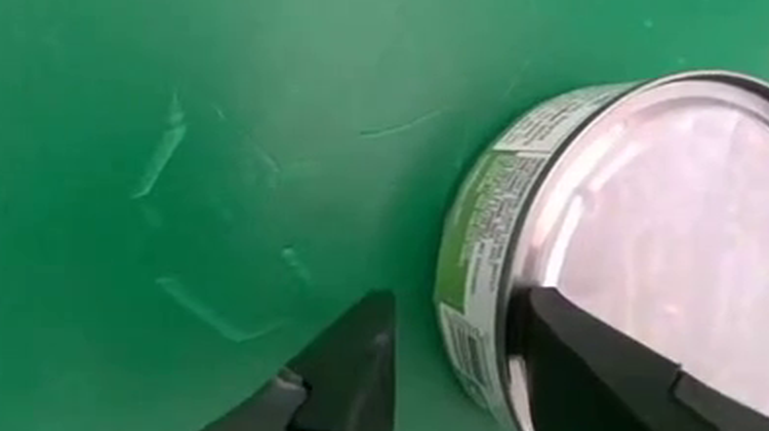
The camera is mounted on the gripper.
- alignment move for the lid at (566, 281)?
- Right 1.5 centimeters and up 0.9 centimeters.
